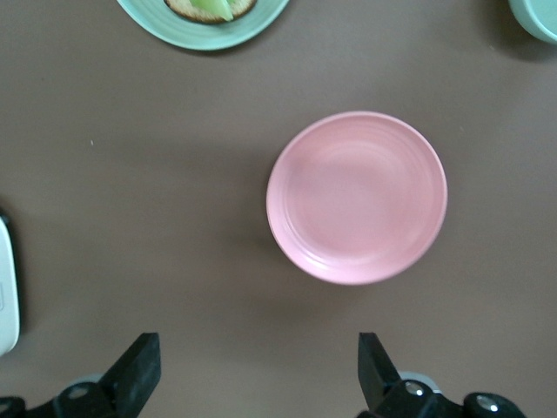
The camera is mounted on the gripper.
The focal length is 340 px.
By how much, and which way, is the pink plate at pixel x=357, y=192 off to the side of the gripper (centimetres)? With respect to the gripper tips, the lateral displacement of the pink plate at pixel x=357, y=192 is 9.8 cm right.
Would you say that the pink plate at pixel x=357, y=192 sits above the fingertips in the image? Yes.
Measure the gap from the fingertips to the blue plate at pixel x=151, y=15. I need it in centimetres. Distance from the fingertips to the blue plate at pixel x=151, y=15: 33.4 cm.
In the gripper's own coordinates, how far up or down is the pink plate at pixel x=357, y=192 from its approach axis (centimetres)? Measured in the wrist cam image, the pink plate at pixel x=357, y=192's vertical distance from the end effector's aim line is 6.6 cm up.
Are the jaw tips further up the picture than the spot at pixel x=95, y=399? Yes.
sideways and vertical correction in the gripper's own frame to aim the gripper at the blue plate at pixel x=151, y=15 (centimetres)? The sideways and vertical offset from the gripper's axis to the blue plate at pixel x=151, y=15 is 12.0 cm left and 24.5 cm up.
